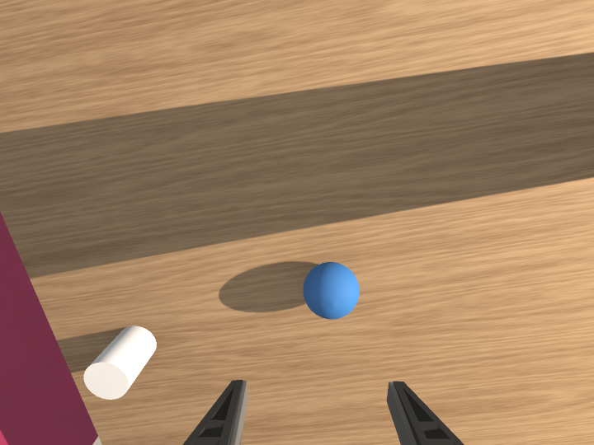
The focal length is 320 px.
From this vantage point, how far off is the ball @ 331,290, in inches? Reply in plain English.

Around 8.8 inches.

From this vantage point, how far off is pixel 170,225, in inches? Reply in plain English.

Around 10.1 inches.

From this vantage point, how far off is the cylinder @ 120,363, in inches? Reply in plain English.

Around 9.5 inches.

